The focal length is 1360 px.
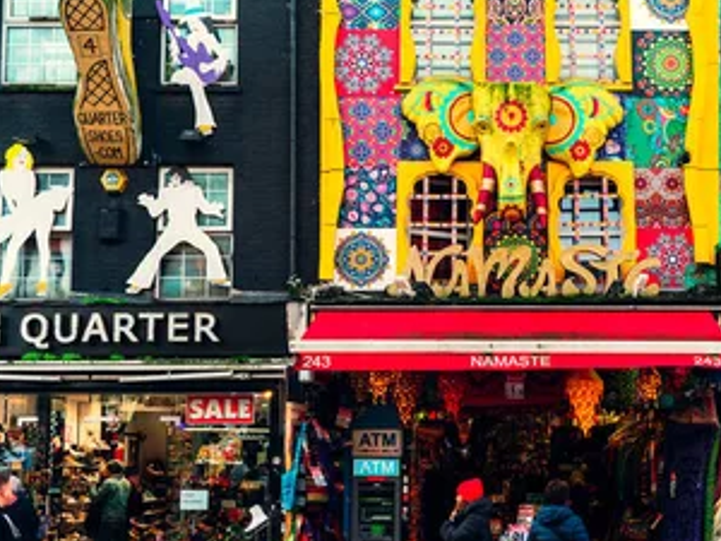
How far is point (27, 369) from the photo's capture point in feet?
53.1

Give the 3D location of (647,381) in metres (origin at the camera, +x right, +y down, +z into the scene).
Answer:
(3.15, 1.22, 14.79)

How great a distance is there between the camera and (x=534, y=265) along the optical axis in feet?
49.2

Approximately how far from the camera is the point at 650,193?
631 inches

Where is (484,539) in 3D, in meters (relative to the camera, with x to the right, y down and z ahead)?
(1.14, 2.48, 12.55)

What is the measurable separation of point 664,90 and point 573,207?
5.92ft

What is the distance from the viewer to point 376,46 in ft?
54.5

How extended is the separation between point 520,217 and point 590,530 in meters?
4.98

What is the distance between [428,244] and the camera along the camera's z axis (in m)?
16.3

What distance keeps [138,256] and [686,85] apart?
691cm

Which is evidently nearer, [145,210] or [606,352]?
[606,352]

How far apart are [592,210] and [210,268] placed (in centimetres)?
460

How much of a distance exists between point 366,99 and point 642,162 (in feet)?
11.2

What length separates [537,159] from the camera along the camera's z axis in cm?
1579

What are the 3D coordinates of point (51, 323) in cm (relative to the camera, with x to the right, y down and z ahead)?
(-357, 61, 1634)

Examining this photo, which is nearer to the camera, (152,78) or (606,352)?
(606,352)

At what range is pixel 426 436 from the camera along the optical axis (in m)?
17.5

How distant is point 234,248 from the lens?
1660 centimetres

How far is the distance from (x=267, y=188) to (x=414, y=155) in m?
1.81

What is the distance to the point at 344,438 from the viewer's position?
1559cm
